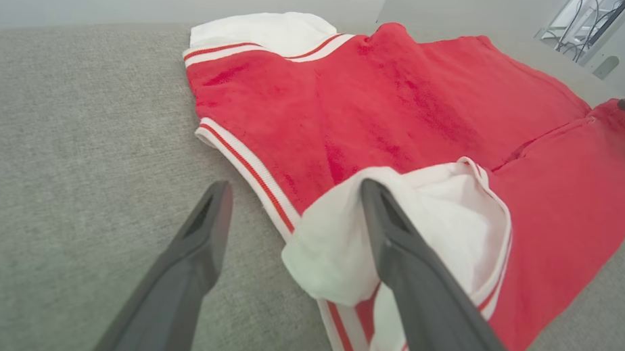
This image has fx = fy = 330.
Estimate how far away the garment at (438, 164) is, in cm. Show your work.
True size ≈ 33.3 cm
Edges: (190, 40), (612, 252)
Size in pixels = √((612 - 190)² + (252 - 40)²) = 472 px
Distance from the camera = focal length · true size / size in pixels = 330 · 33.3 / 472 = 23.3 cm
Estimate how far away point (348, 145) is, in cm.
19.8
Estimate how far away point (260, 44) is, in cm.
26.2
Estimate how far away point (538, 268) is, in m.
0.178
